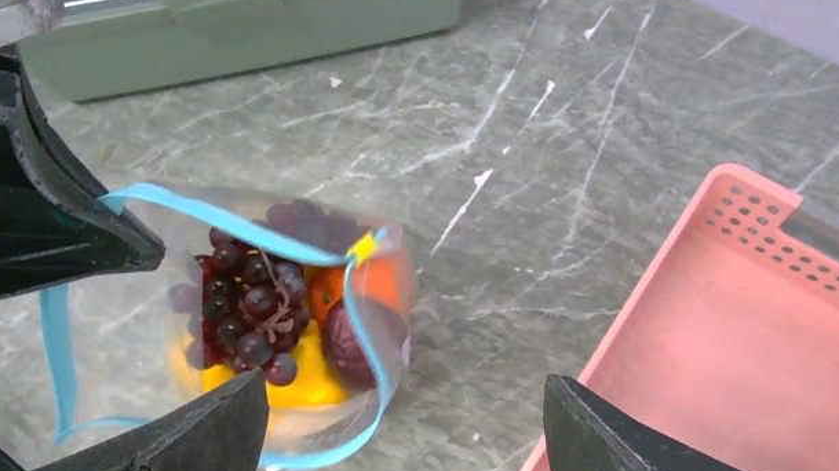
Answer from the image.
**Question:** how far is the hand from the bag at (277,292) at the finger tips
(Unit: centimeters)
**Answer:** ~22.7 centimeters.

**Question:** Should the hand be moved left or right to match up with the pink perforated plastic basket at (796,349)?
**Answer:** Right.

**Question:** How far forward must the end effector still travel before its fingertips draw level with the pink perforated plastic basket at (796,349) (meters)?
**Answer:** ~0.201 meters.

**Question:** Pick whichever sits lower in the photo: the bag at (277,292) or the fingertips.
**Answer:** The fingertips.

